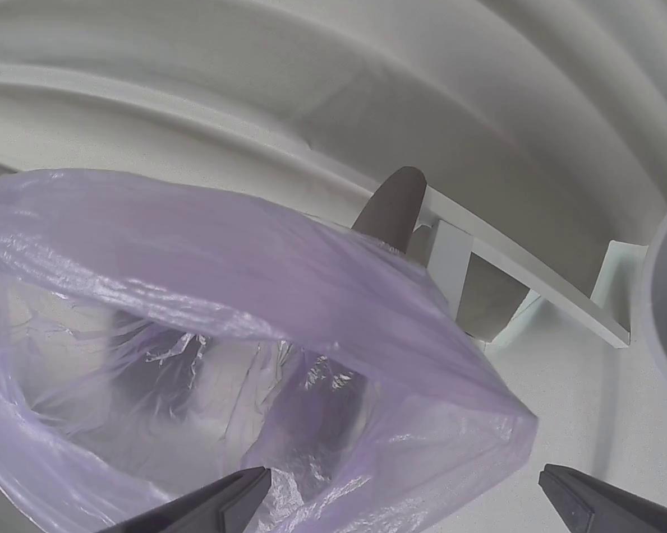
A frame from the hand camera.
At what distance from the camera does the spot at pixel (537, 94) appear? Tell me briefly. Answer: Measured from the camera, the spot at pixel (537, 94) is 255 millimeters away.
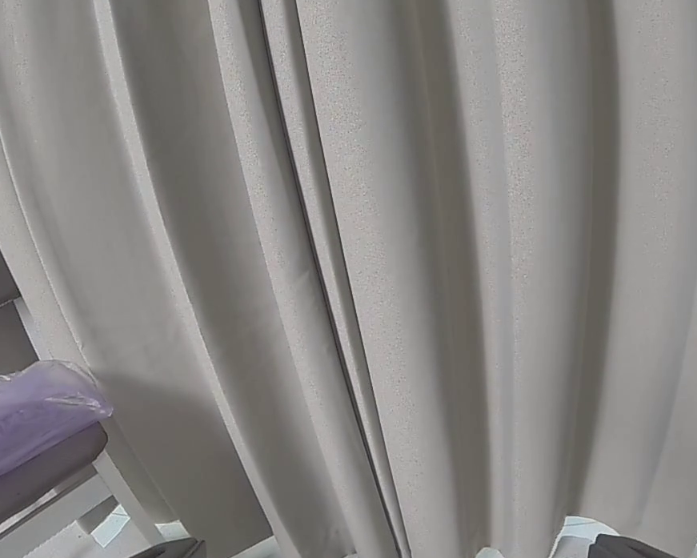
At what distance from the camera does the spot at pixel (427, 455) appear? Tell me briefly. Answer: Measured from the camera, the spot at pixel (427, 455) is 470 millimeters away.
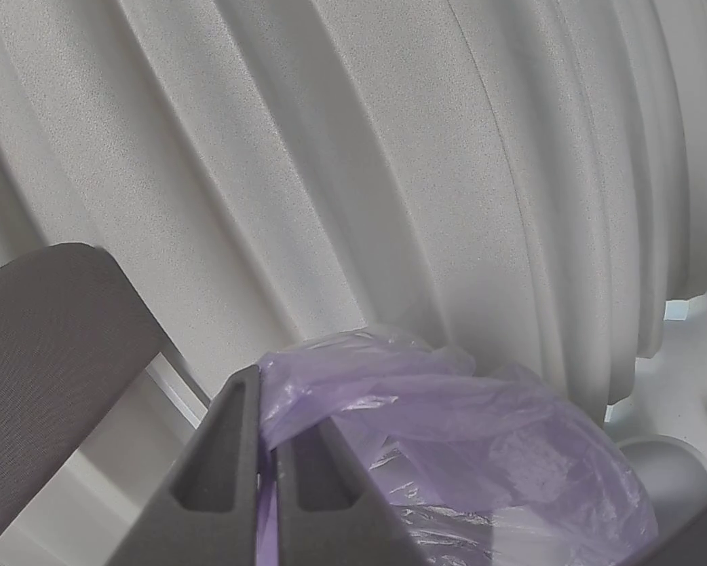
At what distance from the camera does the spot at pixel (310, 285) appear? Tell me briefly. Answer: Measured from the camera, the spot at pixel (310, 285) is 413 millimeters away.
